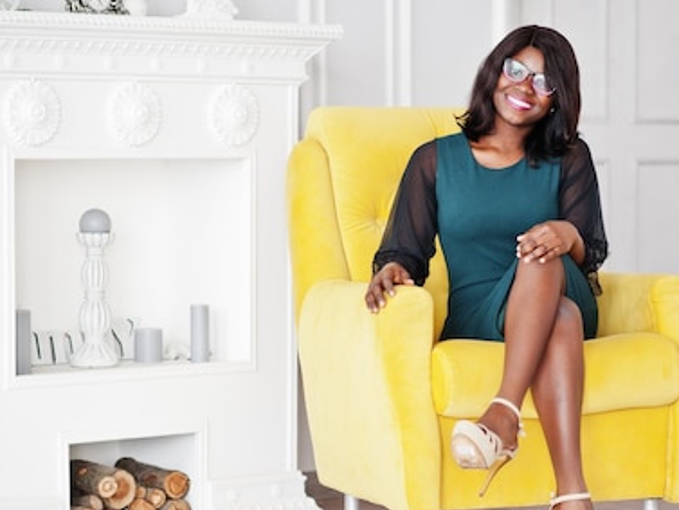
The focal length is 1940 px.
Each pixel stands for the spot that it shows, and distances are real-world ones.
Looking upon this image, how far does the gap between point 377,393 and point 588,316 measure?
1.75ft

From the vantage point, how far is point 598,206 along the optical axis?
425 cm

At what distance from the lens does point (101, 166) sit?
4.88 metres

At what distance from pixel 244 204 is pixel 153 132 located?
12.9 inches

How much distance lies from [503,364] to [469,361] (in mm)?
75

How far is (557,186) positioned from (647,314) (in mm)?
346

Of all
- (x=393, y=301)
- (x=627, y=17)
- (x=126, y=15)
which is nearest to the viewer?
(x=393, y=301)

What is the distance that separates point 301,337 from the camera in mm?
4346

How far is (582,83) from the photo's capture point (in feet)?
19.5

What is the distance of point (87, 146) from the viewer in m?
4.54

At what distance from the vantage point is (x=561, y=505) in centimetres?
393

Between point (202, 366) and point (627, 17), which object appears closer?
point (202, 366)

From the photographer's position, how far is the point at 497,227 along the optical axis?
422cm

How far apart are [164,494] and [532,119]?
130cm

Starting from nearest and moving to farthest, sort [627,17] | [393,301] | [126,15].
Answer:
[393,301], [126,15], [627,17]

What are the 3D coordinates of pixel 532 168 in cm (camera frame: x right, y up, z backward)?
(42, 19, -424)

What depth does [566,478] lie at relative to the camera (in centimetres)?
392

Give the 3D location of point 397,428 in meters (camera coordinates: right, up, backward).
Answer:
(0.12, -0.35, -3.93)

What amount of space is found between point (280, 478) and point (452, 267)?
90cm

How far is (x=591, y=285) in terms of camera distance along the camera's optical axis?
14.2 ft

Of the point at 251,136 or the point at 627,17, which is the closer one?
the point at 251,136

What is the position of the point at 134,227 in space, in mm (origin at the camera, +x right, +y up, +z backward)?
(-522, 69, -4942)
